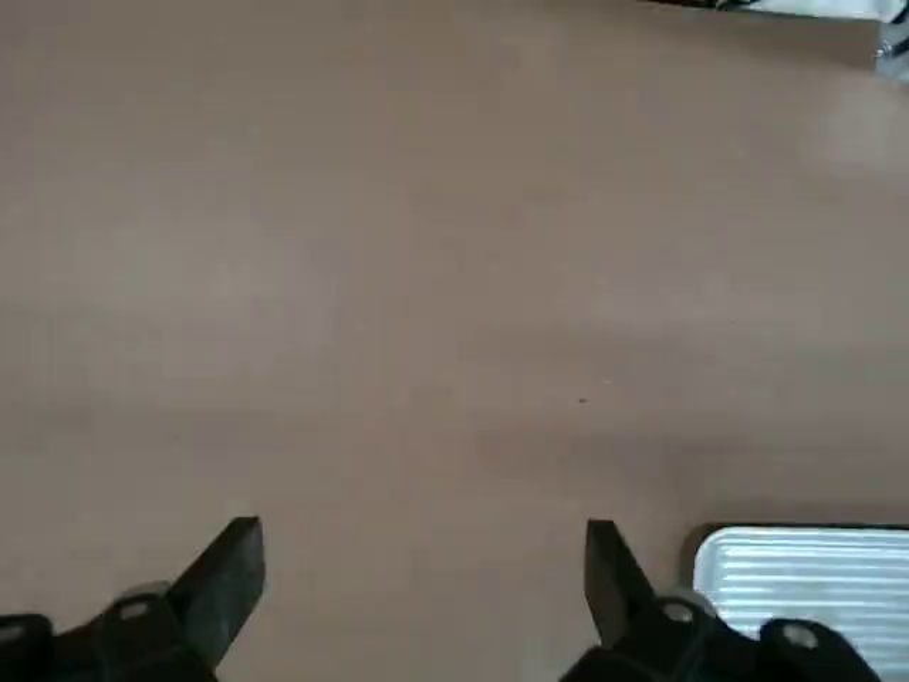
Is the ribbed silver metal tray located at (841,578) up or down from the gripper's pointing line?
down
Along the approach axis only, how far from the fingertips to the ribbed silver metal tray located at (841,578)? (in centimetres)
roughly 26.0 centimetres
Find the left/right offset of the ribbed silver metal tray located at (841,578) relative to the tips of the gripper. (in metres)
right 0.306 metres
